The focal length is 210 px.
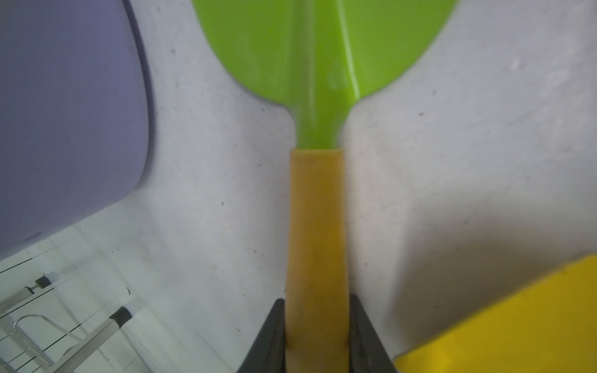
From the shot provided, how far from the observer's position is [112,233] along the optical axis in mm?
156

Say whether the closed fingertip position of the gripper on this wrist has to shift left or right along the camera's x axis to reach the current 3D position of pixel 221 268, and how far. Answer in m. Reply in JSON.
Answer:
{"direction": "left", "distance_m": 0.047}

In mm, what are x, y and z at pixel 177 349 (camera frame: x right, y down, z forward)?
(-123, 148, 201)

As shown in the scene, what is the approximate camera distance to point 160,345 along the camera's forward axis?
0.217m

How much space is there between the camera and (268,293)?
0.364 feet

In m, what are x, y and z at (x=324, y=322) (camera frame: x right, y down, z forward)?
(0.006, 0.040, 0.066)

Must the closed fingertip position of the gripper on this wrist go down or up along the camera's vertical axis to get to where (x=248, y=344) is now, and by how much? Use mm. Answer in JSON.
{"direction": "down", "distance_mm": 50}

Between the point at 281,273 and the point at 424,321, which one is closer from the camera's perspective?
the point at 424,321

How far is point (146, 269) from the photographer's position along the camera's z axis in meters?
0.157

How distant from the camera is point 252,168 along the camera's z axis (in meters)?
0.083

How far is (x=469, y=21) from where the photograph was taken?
4.6 cm

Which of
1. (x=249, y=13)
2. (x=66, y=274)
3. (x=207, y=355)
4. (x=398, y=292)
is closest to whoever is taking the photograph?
(x=249, y=13)

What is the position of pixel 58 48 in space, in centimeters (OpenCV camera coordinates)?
(-7.0, -3.6, 5.9)

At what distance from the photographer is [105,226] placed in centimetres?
15.6

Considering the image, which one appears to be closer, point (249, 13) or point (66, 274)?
point (249, 13)

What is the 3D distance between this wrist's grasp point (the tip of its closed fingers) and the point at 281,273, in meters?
0.016

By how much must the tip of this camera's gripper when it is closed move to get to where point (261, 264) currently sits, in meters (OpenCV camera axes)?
(-0.021, -0.014, 0.009)

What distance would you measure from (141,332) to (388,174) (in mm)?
297

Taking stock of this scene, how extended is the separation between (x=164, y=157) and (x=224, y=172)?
0.035 metres

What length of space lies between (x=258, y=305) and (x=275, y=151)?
88mm

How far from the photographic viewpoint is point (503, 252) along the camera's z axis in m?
0.060

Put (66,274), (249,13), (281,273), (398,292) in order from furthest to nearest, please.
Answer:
1. (66,274)
2. (281,273)
3. (398,292)
4. (249,13)

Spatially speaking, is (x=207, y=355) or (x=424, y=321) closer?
(x=424, y=321)

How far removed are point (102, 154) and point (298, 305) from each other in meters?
0.087

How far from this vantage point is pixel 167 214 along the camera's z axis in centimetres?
11.8

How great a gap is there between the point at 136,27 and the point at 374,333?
5.28 inches

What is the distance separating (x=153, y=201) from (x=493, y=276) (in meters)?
0.154
